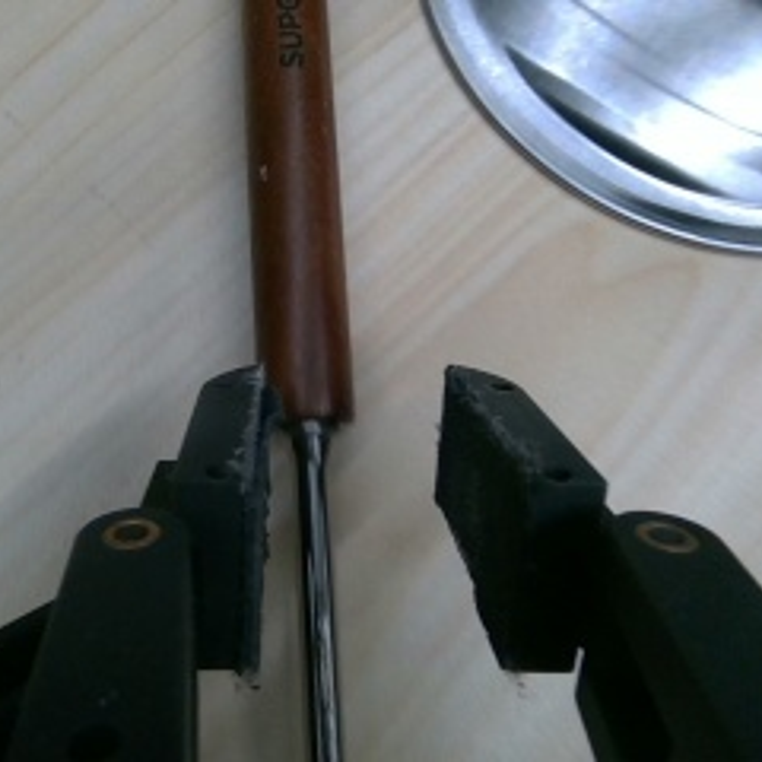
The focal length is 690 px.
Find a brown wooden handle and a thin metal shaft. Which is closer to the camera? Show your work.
Brown wooden handle: at (293, 134), depth ≈ 13.4 cm
Thin metal shaft: at (312, 436), depth ≈ 11.4 cm
Compare the depths: 11.4 < 13.4
Answer: thin metal shaft
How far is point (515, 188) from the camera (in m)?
0.146
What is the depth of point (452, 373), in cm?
9.9
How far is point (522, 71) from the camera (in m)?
0.148
